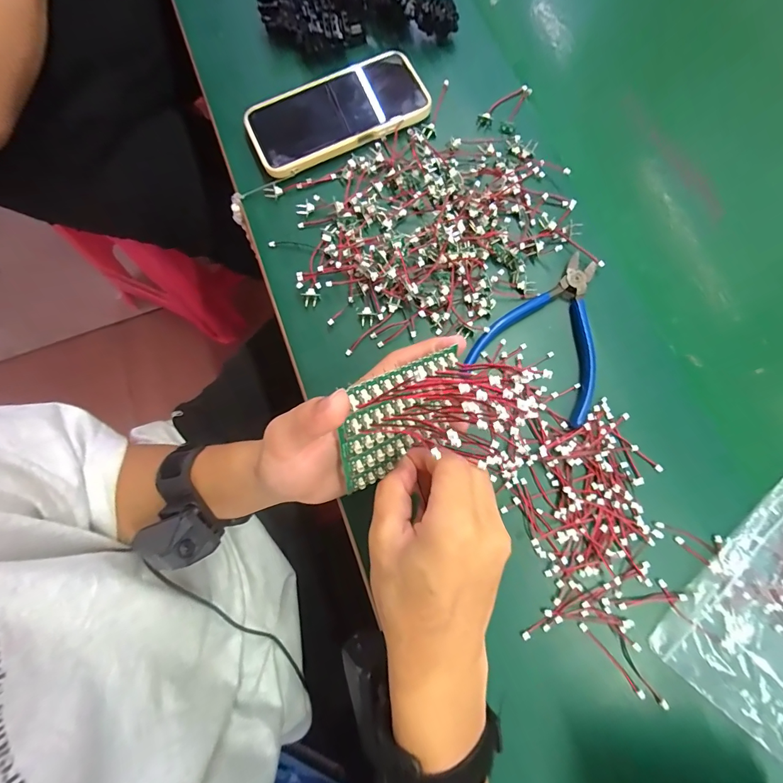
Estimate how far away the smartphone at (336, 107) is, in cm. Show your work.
Opposite edges: (253, 148), (420, 78)
Physical size across the line of sight ~ 17.0 cm
Size in the image = sqrt((420 - 253)**2 + (148 - 78)**2) = 181 px
Focal length ~ 390 px
Distance = focal length * physical size / size in the image = 390 * 17.0 / 181 = 36.6 cm
